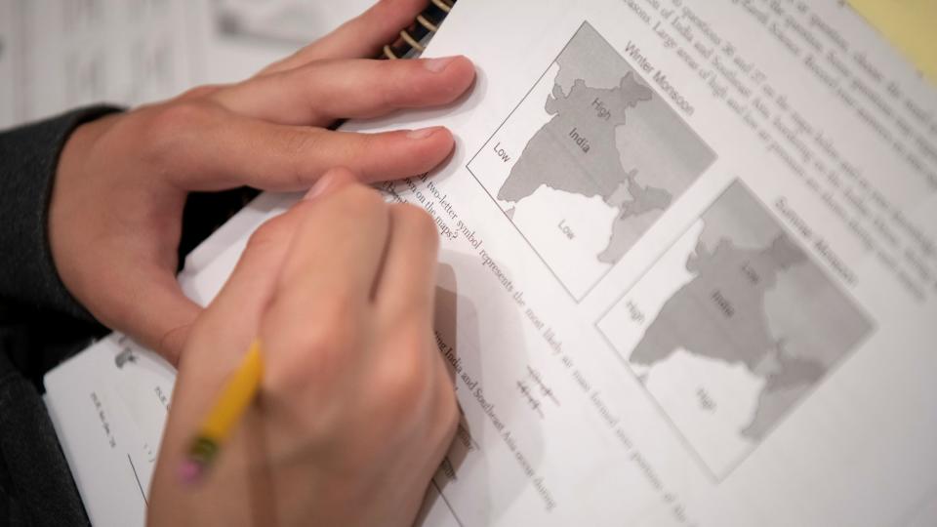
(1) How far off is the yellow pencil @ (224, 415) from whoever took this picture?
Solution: approx. 23.5 centimetres
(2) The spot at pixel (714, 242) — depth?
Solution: approx. 30.6 centimetres
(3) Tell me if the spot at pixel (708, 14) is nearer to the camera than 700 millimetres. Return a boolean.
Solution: true
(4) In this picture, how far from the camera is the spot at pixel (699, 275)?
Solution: approx. 30.6 centimetres
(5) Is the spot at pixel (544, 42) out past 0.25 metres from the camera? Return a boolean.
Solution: true
